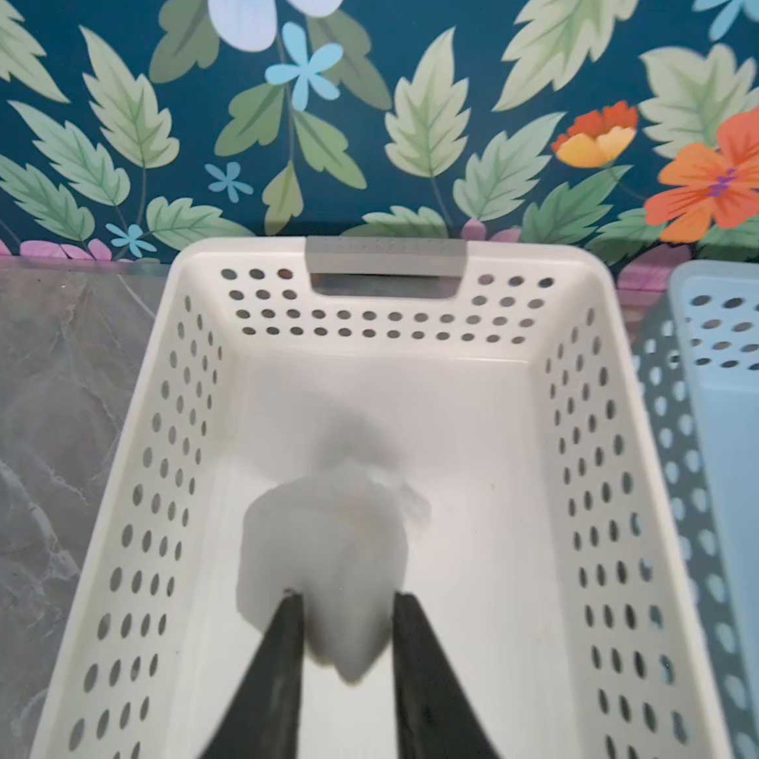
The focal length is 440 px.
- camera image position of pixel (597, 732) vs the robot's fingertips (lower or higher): Lower.
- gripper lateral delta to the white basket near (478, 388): Right: 0.074 metres.
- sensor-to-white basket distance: 0.265 metres.
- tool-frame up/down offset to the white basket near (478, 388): Down: 0.042 metres.
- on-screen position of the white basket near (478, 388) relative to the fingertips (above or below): Above.
